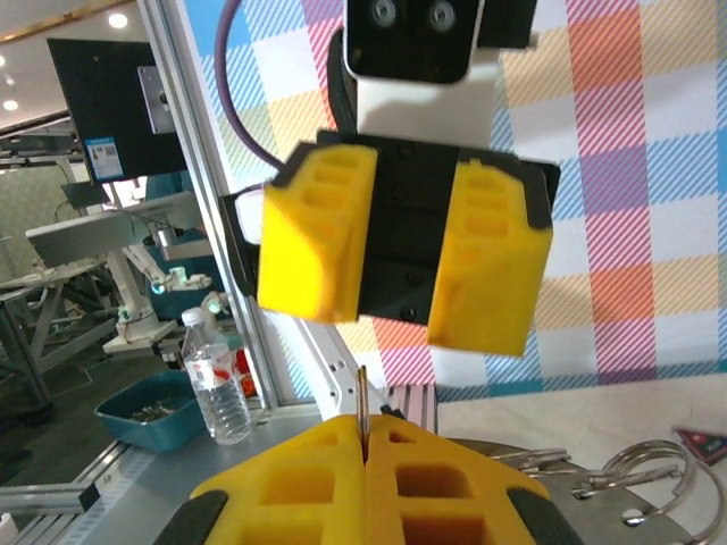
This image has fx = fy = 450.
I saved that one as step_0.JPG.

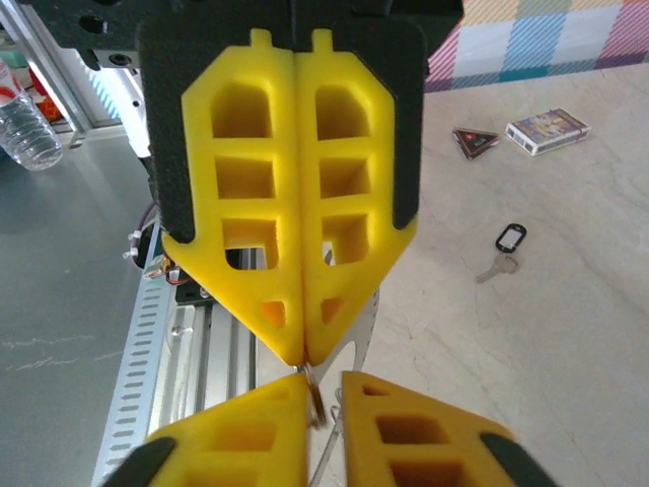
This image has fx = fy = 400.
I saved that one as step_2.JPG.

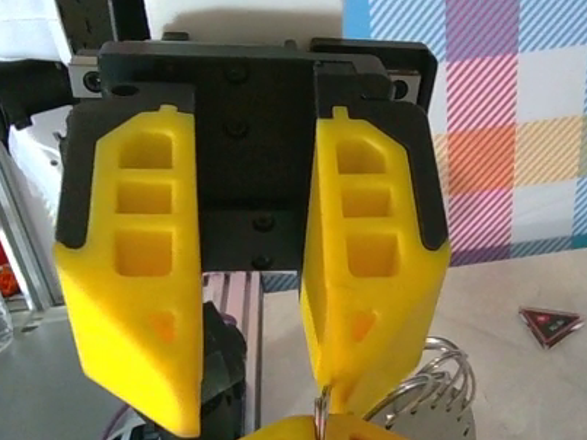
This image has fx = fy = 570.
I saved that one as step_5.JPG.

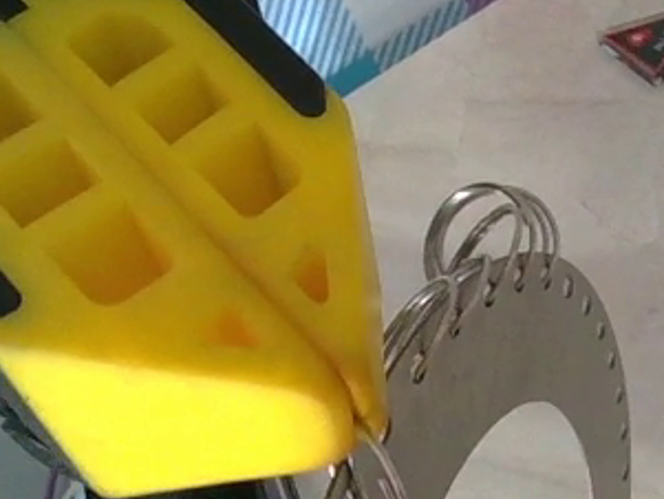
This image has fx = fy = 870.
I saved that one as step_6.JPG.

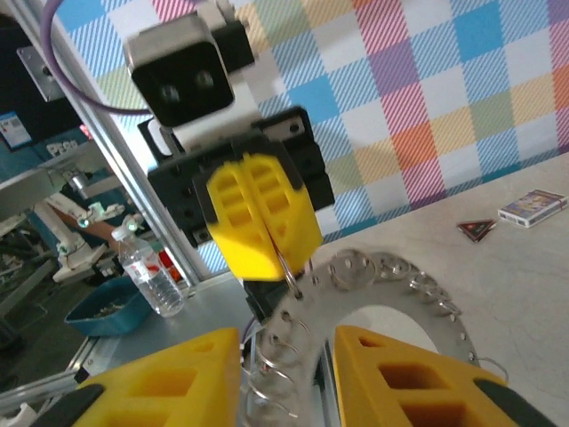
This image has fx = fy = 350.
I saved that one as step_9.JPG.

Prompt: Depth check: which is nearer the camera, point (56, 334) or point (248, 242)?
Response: point (248, 242)

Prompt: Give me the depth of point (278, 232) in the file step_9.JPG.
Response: 15.5 cm

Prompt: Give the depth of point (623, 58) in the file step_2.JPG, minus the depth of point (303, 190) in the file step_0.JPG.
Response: 58.9 cm

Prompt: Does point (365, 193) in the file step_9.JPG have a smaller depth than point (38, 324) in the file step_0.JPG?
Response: yes

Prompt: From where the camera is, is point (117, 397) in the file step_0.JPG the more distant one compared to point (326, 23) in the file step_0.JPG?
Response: yes

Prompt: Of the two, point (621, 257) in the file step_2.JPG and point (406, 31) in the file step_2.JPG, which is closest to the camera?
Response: point (406, 31) in the file step_2.JPG

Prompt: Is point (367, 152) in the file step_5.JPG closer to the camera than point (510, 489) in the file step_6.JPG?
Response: yes

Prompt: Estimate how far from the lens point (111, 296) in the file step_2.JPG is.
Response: 44.8 cm

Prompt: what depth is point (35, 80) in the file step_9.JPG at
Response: 77.1 cm

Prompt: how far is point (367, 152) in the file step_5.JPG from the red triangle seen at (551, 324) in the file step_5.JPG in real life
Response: 54.6 cm

